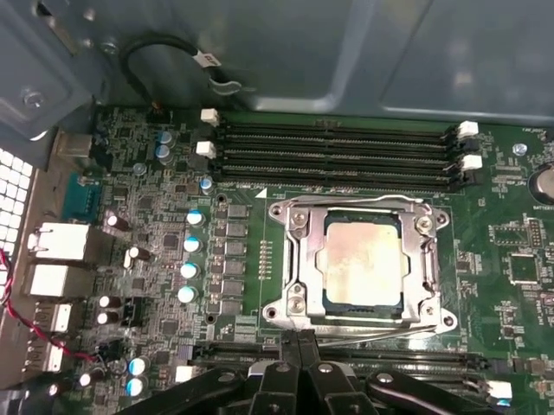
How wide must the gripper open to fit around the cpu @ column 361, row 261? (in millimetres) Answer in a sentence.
The real-world width of the cpu @ column 361, row 261 is close to 47 mm.
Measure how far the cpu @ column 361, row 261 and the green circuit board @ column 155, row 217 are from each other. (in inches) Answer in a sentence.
The distance separating the cpu @ column 361, row 261 and the green circuit board @ column 155, row 217 is roughly 4.6 in.
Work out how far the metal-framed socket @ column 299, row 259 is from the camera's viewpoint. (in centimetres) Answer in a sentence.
From where the picture was taken, the metal-framed socket @ column 299, row 259 is about 18.4 cm away.
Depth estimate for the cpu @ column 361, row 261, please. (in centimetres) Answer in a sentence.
The z-distance from the camera to the cpu @ column 361, row 261 is 18.1 cm.
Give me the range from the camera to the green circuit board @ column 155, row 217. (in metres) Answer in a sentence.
From where the picture was taken, the green circuit board @ column 155, row 217 is about 0.194 m away.
